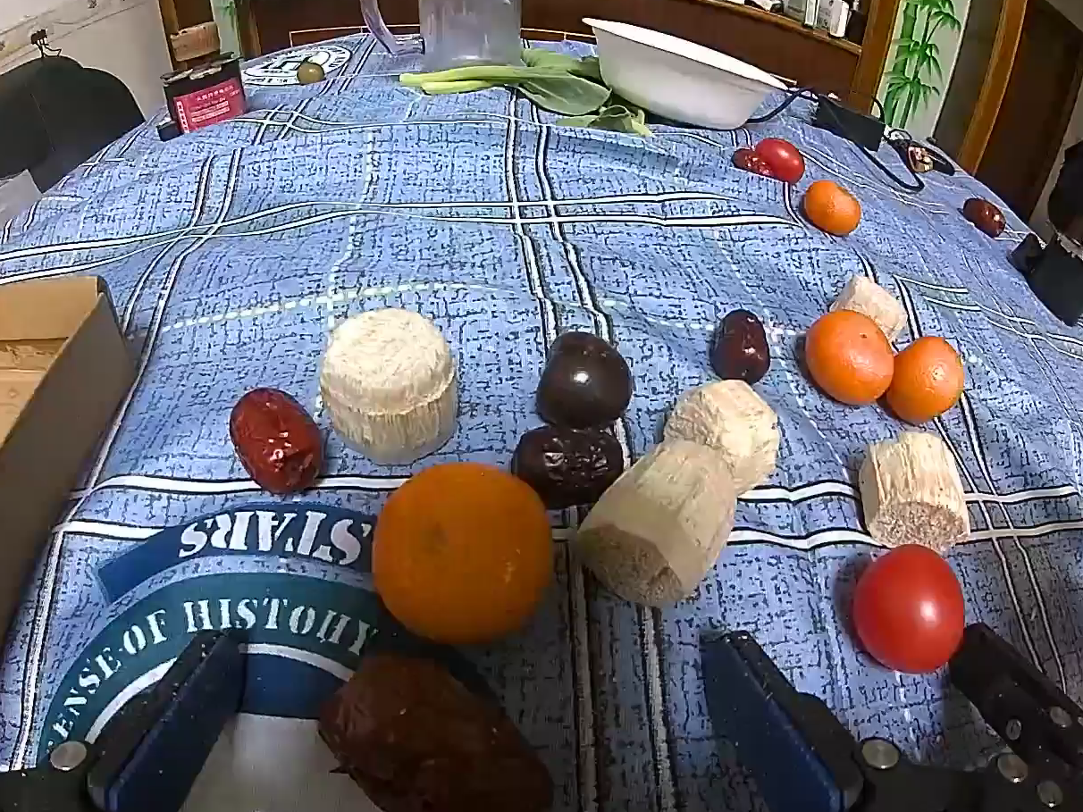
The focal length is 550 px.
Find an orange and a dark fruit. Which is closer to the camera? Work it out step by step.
Orange: at (465, 535), depth ≈ 9.6 cm
Dark fruit: at (276, 439), depth ≈ 12.3 cm
Depths: 9.6 < 12.3
Closer: orange
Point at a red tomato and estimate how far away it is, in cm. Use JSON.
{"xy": [906, 591], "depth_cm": 9.3}
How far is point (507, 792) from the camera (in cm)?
8.0
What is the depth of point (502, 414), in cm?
14.9
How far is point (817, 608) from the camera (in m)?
0.11
